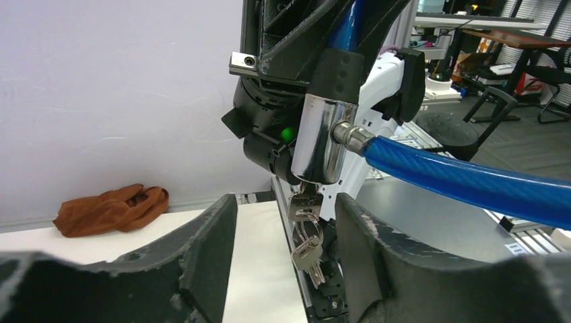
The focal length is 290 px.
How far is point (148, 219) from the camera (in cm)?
65.7
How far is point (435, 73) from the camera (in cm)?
125.6
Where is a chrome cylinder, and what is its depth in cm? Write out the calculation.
Position in the image: (320, 153)
Edges: (313, 183), (331, 100)
Size in pixels = sqrt((331 - 313)**2 + (183 - 100)**2) = 85 px
Actual size ~ 4.0 cm
Distance = focal length * actual size / size in pixels = 290 * 4.0 / 85 = 13.6 cm
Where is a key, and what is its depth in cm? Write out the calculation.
Position in the image: (304, 203)
Edges: (289, 207), (320, 207)
Size in pixels = 320 - 289 = 31 px
Actual size ~ 1.7 cm
Distance = focal length * actual size / size in pixels = 290 * 1.7 / 31 = 15.9 cm
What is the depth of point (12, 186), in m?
0.663
